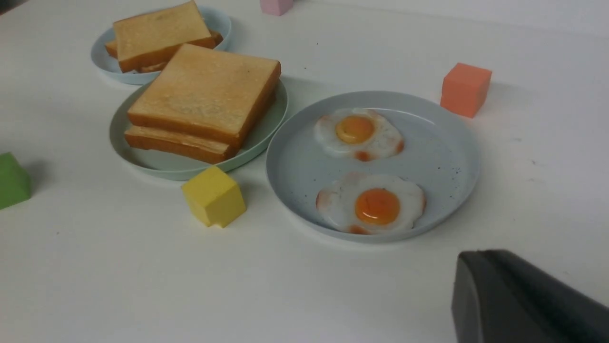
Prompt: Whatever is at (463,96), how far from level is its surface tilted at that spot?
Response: 90 degrees

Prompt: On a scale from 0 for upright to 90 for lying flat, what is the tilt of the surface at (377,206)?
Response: 86 degrees

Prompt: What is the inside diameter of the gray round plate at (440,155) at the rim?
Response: 7.0 inches

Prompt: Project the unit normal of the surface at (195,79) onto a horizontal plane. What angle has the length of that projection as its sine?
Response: 8 degrees

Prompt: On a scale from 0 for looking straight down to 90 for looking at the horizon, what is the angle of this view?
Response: 45 degrees

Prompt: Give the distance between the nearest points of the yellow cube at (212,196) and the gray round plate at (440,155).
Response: 1.1 inches

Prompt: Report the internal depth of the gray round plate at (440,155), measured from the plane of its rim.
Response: 0.6 inches

